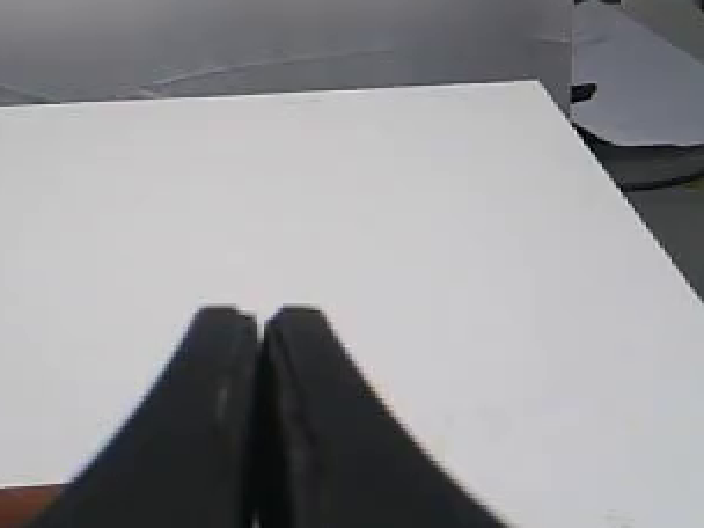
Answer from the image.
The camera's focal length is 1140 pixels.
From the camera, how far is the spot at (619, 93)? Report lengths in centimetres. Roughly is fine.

101cm

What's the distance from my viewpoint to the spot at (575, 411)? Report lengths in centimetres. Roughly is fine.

46cm

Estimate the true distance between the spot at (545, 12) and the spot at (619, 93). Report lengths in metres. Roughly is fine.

0.22m

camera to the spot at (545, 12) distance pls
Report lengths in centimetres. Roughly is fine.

82cm

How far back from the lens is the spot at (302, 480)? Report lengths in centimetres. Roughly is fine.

8cm

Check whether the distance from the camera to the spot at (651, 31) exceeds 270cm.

nope

